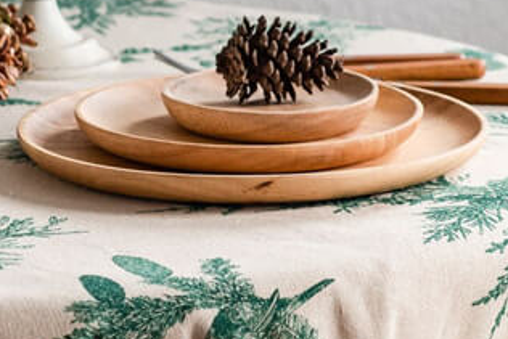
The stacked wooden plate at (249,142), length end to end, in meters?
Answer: approx. 0.25m
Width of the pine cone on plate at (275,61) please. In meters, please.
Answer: approx. 0.04m
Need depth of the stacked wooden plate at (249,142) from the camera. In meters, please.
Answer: approx. 1.22m
